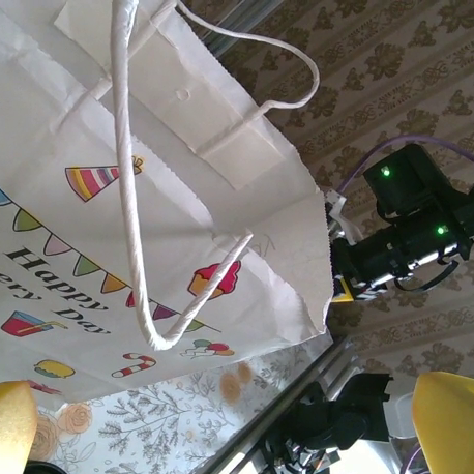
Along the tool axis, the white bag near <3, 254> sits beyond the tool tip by 9 centimetres.
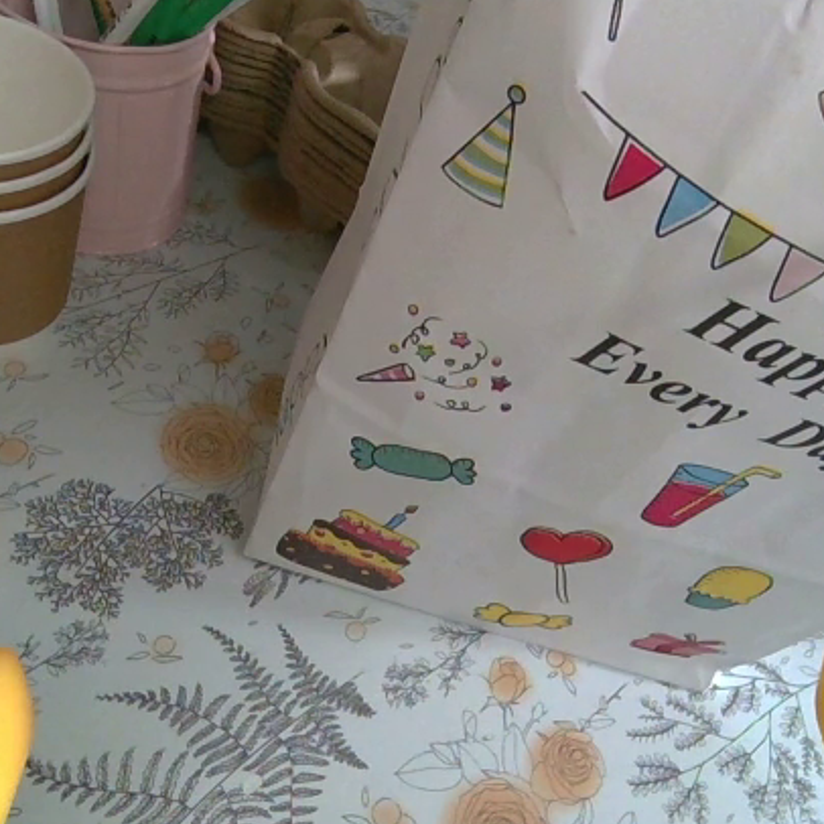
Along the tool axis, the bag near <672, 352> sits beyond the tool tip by 11 centimetres.
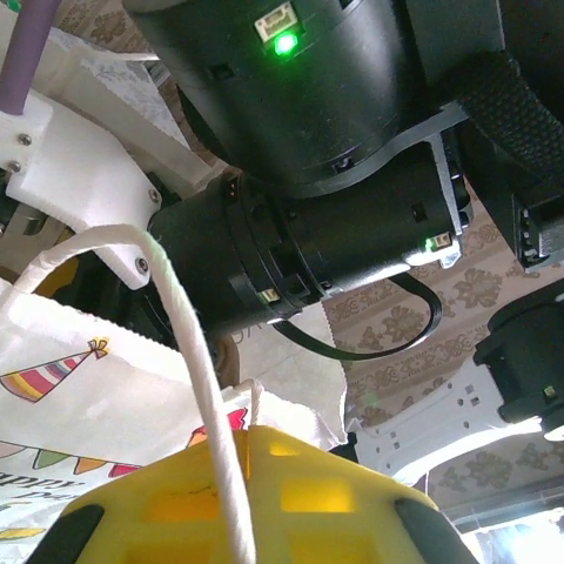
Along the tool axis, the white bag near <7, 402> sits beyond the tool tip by 3 centimetres.
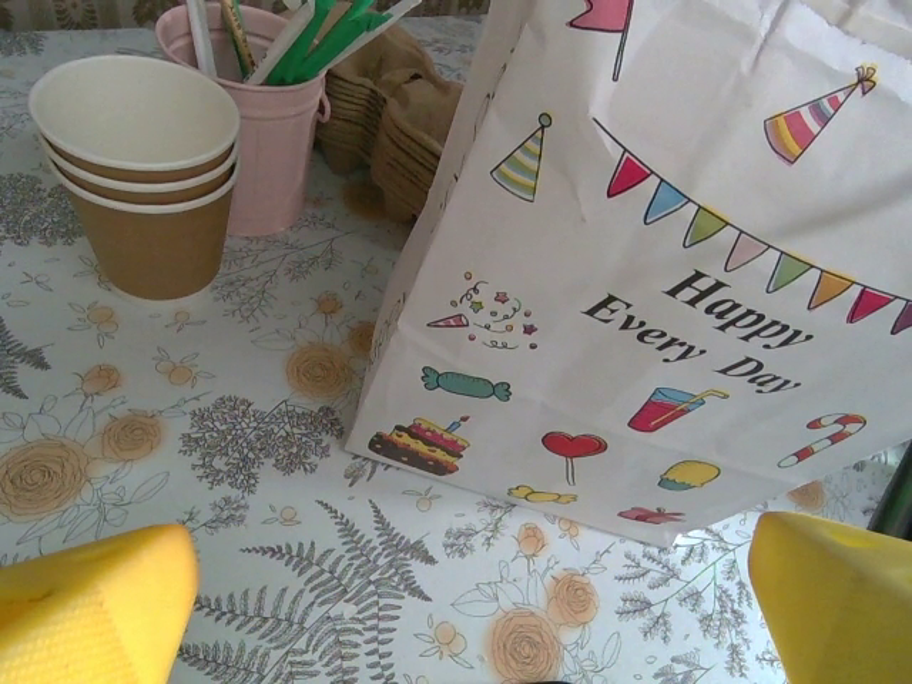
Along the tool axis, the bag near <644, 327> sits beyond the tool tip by 11 centimetres.
